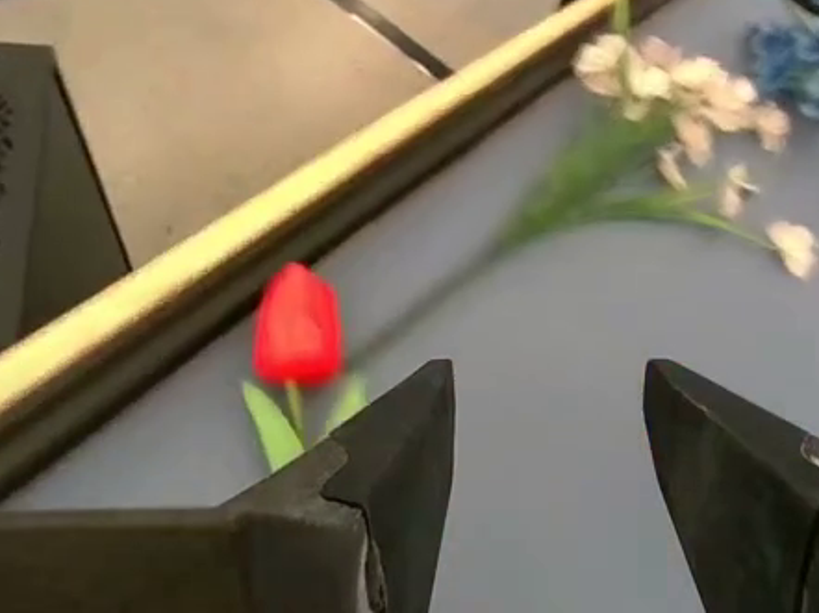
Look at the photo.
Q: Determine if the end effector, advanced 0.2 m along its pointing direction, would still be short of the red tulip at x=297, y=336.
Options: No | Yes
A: No
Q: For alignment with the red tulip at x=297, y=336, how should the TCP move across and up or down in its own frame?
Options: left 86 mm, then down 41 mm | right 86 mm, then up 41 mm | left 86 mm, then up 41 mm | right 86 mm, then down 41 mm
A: left 86 mm, then down 41 mm
